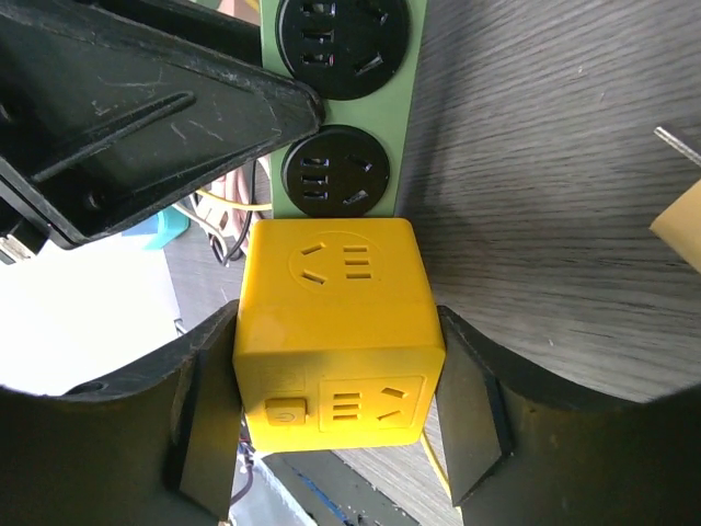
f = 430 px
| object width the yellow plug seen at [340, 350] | 2.2 in. |
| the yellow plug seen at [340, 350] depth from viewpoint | 4.4 in. |
